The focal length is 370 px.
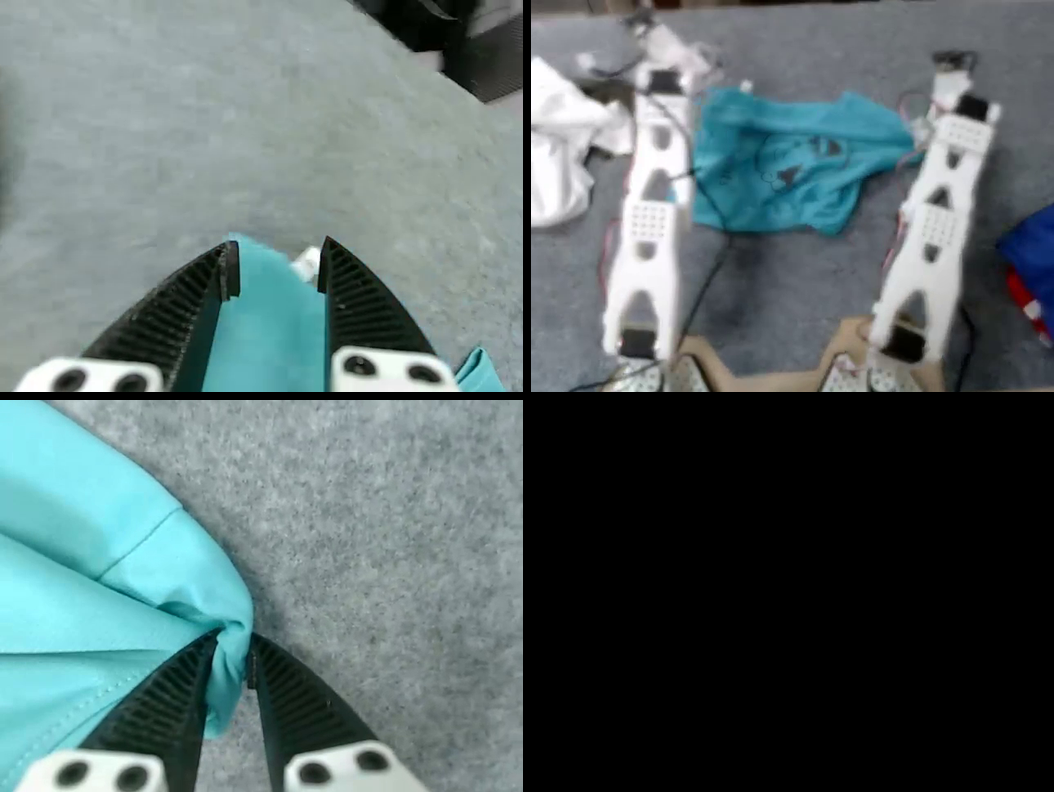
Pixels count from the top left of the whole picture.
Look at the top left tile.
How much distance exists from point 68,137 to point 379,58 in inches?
7.16

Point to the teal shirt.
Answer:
(270,327)

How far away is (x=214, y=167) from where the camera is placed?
0.181 meters

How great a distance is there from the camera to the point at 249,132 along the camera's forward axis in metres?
0.192

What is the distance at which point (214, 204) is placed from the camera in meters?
0.177

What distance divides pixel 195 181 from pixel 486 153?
19.6 cm

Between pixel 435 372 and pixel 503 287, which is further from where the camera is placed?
pixel 503 287

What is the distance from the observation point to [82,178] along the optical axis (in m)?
0.162

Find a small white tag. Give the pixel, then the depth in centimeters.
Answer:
(307, 263), 18.8 centimeters

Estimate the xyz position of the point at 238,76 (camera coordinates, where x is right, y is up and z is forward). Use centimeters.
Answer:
(-0.7, 6.0, 19.7)

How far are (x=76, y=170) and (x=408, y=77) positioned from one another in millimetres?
198

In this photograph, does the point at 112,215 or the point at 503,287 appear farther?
the point at 503,287

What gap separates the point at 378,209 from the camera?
209 millimetres

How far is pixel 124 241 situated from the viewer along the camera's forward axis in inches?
6.30

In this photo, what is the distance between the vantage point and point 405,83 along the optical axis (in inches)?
9.17

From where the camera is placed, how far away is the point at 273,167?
0.628 ft

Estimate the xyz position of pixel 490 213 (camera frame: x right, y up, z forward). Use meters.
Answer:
(0.152, -0.015, 0.238)

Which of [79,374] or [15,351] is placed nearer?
[79,374]

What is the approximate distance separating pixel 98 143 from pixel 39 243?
4.9 centimetres
